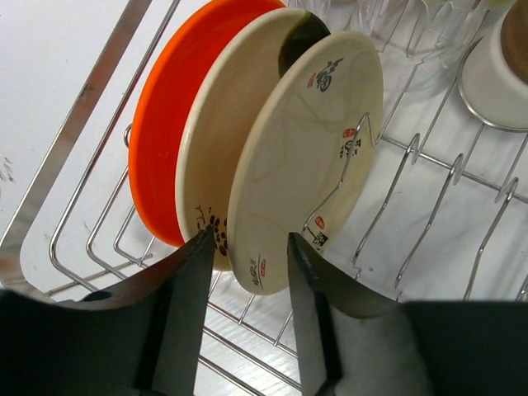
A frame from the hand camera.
### Is the orange plate at (180, 69) more than 5cm from the gripper's fingertips in a straight line? (Y/N)
Y

### Keeping the orange plate at (180, 69) where it is, which way must the cream plate at (292, 160) be moved to reach it, right or left?
left

### quick depth q: does the dish rack at (248, 346) need to go farther from the cam or closer to the cam to get to the orange plate at (180, 69)?
closer

